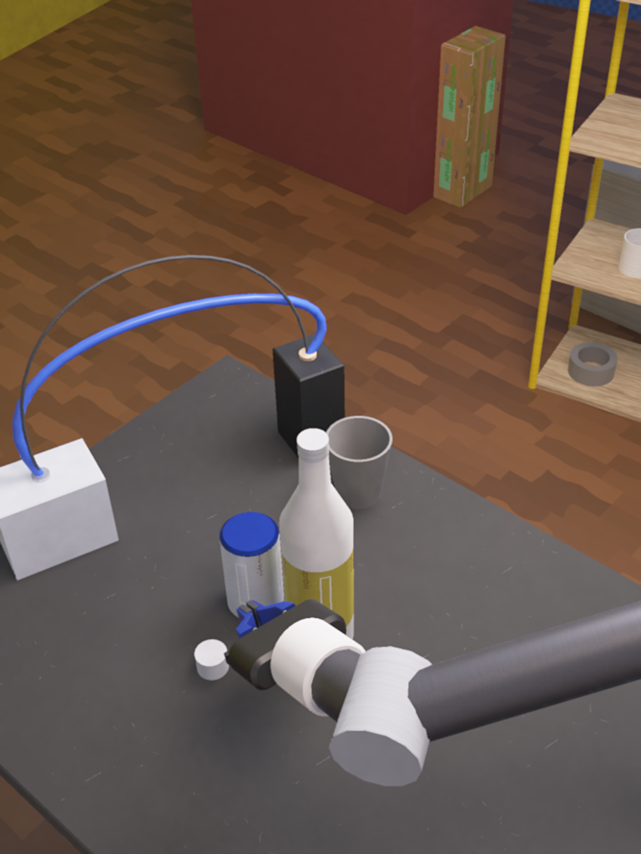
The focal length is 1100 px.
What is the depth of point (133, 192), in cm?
340.8
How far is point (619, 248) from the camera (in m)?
2.52
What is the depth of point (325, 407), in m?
1.42
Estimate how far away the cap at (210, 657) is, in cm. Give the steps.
True span: about 4.2 cm
Opposite edges: (209, 640), (213, 678)
Span in the image = sqrt((213 - 209)^2 + (678 - 640)^2) = 38 px
Depth = focal length * true span / span in the image = 1100 * 4.2 / 38 = 121.6 cm
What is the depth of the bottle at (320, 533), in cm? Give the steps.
True span: about 7.3 cm
Opposite edges: (280, 534), (352, 533)
Span in the image = sqrt((352 - 280)^2 + (534 - 533)^2) = 72 px
Depth = focal length * true span / span in the image = 1100 * 7.3 / 72 = 111.5 cm
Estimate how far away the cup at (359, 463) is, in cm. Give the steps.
True span: about 11.6 cm
Opposite edges: (359, 416), (359, 508)
Span in the image = 508 - 416 = 92 px
Depth = focal length * true span / span in the image = 1100 * 11.6 / 92 = 138.7 cm
